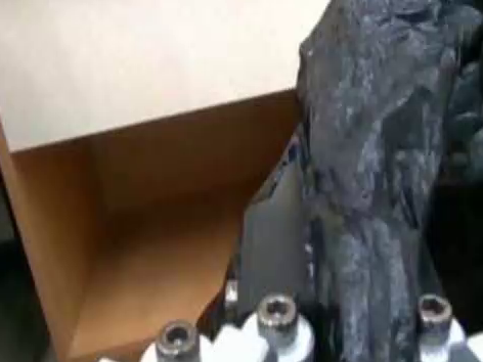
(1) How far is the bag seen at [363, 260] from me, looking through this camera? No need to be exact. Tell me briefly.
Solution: The bag seen at [363, 260] sits about 10cm away.
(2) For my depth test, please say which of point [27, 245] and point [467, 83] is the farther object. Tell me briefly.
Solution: Point [27, 245] is deeper.
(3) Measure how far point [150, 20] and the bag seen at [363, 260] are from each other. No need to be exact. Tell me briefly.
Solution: It comes to 44cm.
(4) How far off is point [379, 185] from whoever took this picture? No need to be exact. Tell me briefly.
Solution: 10cm, roughly.
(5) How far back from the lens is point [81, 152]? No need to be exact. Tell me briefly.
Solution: 78cm.
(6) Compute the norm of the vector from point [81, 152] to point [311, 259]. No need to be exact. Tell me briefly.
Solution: Roughly 72cm in a straight line.
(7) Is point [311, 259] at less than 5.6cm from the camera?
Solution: No.
